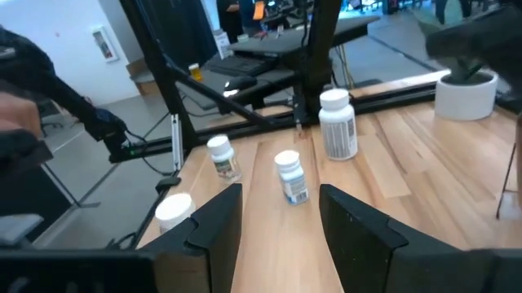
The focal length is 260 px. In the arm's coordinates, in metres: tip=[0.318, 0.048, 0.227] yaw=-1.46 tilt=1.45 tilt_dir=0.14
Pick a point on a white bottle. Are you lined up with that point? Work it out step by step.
White bottle: at (336, 113)
Spot straight below the gripper: below the image
Offset right in the image ≈ 0.098 m
Offset up in the image ≈ 0.364 m
Image right, in the arm's axes = (cos(yaw), sin(yaw)) = (cos(-1.46), sin(-1.46)) = (0.111, -0.994)
Image up, in the arm's axes = (-sin(yaw), cos(yaw)) = (0.994, 0.111)
Move = offset right × image right + offset up × image up = 0.098 × (0.111, -0.994) + 0.364 × (0.994, 0.111) = (0.373, -0.057) m
New position = tip + move = (0.318, 0.048) + (0.373, -0.057) = (0.691, -0.009) m
Distance to move = √(0.373² + (-0.057)²) = 0.377 m
Lined up (within 0.02 m)? 0.377 ≥ 0.02, so no
